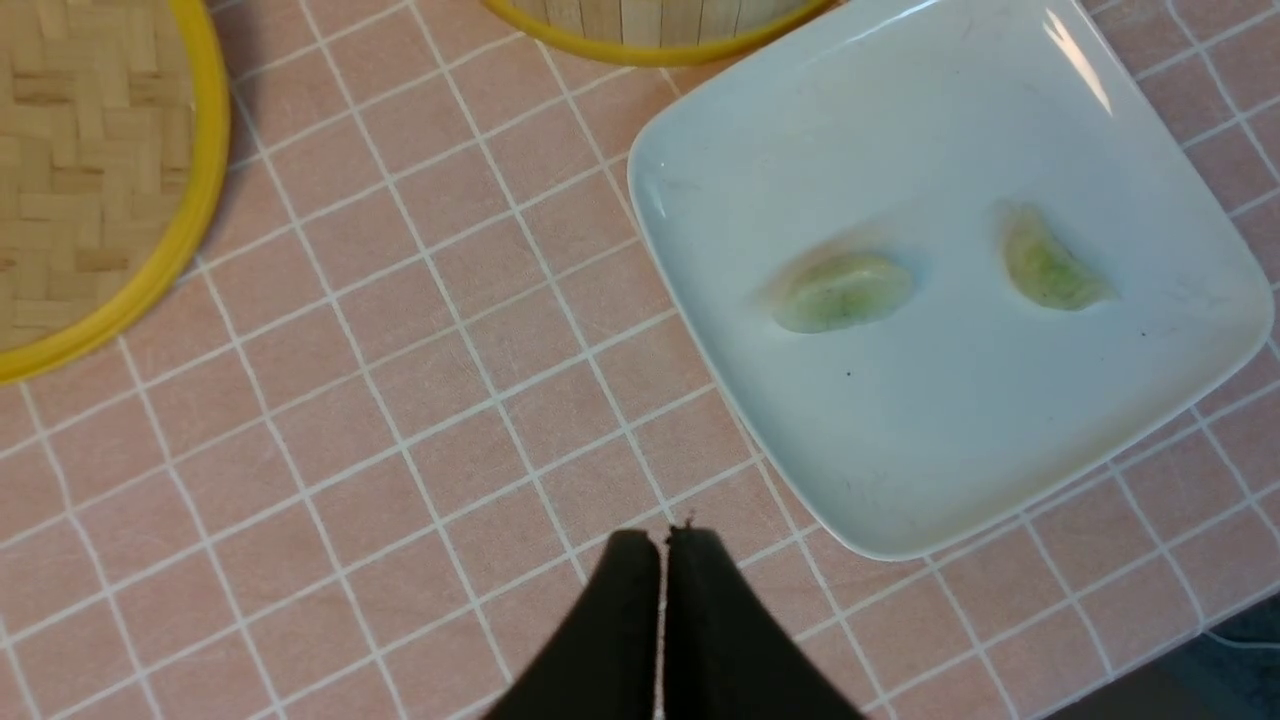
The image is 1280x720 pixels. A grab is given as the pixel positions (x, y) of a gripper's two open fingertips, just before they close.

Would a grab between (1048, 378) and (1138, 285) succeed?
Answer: No

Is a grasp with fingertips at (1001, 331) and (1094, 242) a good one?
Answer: Yes

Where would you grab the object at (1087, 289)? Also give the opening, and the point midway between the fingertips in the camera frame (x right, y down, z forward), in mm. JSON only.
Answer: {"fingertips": [[986, 206], [1114, 348]], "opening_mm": 87, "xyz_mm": [188, -44, 420]}

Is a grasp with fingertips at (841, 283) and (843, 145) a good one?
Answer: No

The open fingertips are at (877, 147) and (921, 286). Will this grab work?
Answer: No

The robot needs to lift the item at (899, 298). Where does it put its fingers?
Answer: [[827, 220], [868, 363]]

